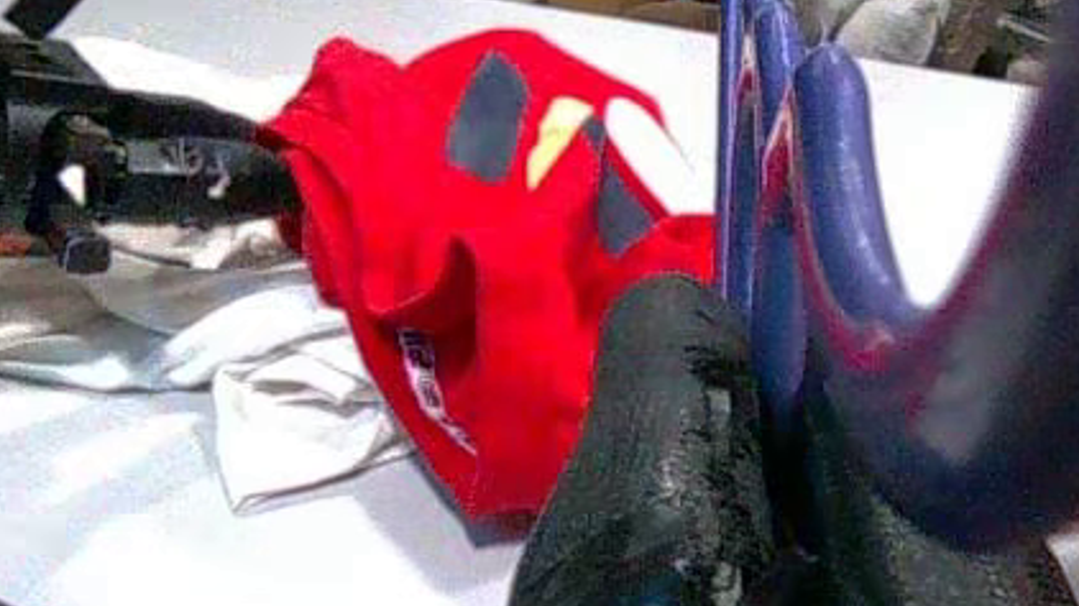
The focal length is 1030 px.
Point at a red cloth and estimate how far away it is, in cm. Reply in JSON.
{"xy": [471, 282], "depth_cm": 29.6}
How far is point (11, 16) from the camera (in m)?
0.304
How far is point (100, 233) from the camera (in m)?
0.328
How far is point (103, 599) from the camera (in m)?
0.258
